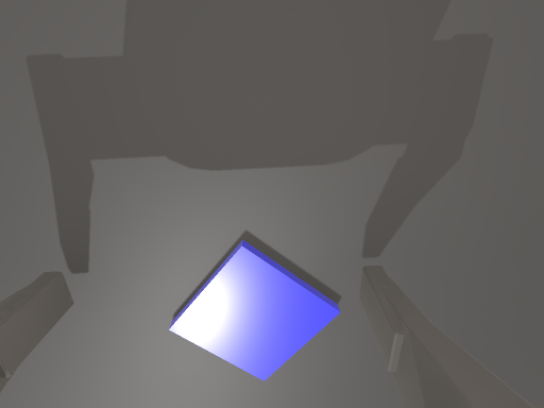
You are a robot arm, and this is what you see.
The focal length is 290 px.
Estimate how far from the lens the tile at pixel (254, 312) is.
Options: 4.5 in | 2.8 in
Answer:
4.5 in
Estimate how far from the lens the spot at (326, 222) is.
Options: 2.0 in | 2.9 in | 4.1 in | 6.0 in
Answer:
4.1 in
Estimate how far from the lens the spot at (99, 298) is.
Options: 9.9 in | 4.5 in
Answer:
4.5 in
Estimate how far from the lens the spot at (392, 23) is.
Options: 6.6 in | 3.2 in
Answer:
3.2 in
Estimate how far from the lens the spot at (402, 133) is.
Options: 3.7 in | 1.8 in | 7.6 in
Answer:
3.7 in
